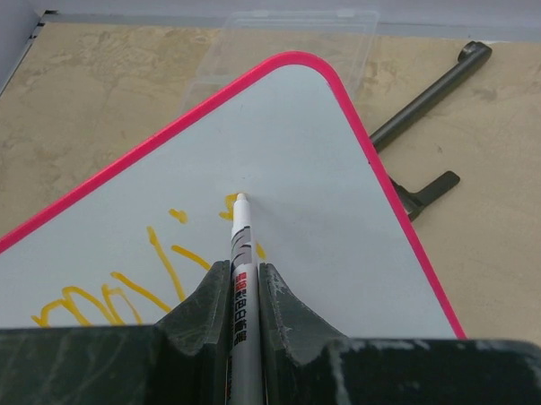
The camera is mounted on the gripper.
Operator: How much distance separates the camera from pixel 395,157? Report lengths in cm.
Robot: 40.8 cm
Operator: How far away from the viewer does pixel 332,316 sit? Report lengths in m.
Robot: 0.213 m
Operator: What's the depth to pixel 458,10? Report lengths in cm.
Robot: 45.1 cm
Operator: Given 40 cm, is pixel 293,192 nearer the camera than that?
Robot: yes
